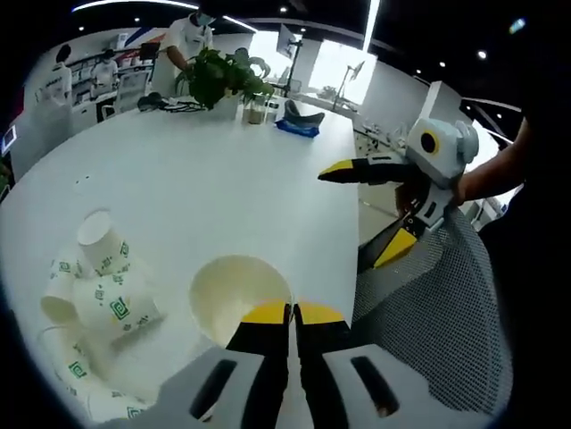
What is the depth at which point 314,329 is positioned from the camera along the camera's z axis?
7.3cm

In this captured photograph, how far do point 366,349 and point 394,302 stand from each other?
0.741 ft

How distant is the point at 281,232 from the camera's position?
0.290 m

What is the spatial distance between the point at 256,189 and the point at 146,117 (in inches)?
28.11

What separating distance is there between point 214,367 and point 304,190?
0.371 meters

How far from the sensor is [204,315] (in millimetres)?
102

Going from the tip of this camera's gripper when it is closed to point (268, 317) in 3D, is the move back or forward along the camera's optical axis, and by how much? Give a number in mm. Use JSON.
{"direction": "back", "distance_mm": 35}

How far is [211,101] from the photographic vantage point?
57.8cm

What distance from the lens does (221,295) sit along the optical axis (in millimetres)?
125

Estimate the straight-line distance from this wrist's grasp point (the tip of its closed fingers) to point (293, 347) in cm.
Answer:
10.1

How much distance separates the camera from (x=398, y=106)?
397.3 cm

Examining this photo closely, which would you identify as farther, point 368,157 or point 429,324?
point 368,157

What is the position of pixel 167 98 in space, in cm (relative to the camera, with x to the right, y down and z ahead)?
(-69.0, -65.1, 75.0)

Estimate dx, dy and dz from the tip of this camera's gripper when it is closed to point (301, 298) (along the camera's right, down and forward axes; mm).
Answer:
(17, 53, 90)

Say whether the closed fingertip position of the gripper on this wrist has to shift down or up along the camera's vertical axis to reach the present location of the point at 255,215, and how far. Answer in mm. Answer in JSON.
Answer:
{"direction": "up", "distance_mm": 48}

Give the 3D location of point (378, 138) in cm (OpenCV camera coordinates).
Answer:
(204.1, -174.2, 373.8)

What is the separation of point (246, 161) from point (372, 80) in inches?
214.15

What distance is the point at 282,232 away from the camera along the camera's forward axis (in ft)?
0.954

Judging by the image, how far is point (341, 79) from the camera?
13.364ft

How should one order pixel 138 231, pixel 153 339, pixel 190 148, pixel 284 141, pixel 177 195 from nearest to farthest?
1. pixel 153 339
2. pixel 138 231
3. pixel 177 195
4. pixel 190 148
5. pixel 284 141

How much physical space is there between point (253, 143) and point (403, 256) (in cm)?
49.6

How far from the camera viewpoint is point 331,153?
627mm

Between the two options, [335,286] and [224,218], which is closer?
[335,286]

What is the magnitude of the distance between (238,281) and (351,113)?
3425 mm

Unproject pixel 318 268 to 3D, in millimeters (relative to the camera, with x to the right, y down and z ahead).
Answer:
(41, 76, 256)

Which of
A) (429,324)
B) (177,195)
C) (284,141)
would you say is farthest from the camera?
(284,141)

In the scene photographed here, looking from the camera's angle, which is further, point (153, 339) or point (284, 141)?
point (284, 141)
